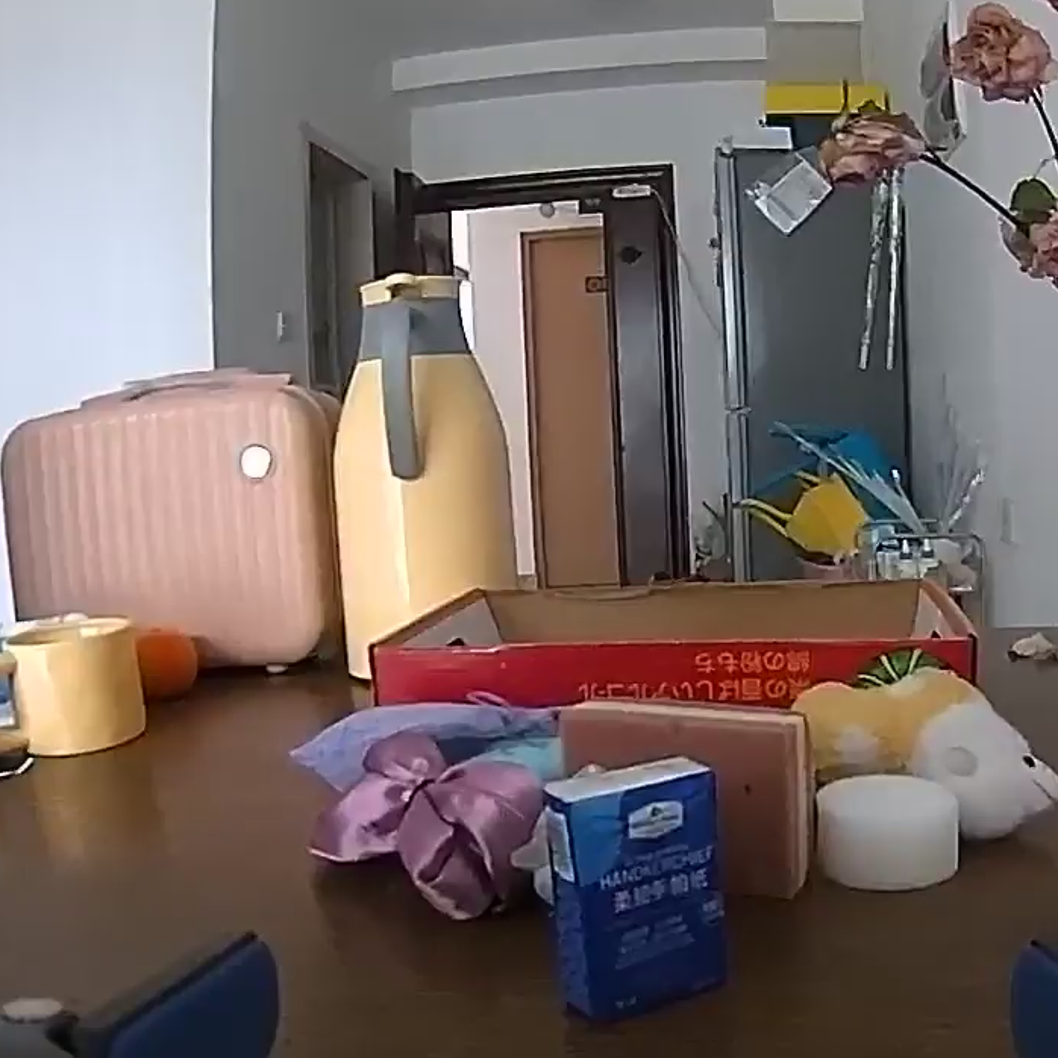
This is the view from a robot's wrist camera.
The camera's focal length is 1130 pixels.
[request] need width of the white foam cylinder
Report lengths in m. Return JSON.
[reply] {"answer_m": 0.058}
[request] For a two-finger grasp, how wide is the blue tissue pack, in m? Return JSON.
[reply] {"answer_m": 0.056}
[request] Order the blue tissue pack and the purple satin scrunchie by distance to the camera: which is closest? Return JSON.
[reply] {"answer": "blue tissue pack"}
